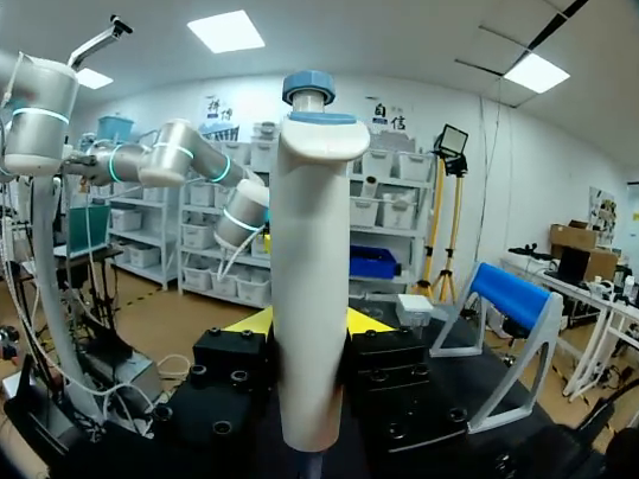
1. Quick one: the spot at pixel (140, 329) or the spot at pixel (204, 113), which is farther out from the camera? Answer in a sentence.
Seen from the camera, of the spot at pixel (204, 113) and the spot at pixel (140, 329) the further one is the spot at pixel (204, 113).
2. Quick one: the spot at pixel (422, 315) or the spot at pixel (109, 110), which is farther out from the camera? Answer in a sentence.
Seen from the camera, of the spot at pixel (109, 110) and the spot at pixel (422, 315) the further one is the spot at pixel (109, 110).
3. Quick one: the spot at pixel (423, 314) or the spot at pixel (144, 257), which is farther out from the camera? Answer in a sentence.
Seen from the camera, of the spot at pixel (144, 257) and the spot at pixel (423, 314) the further one is the spot at pixel (144, 257).
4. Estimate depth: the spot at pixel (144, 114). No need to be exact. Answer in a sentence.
Relative to the camera, the spot at pixel (144, 114) sits at a depth of 2.7m.
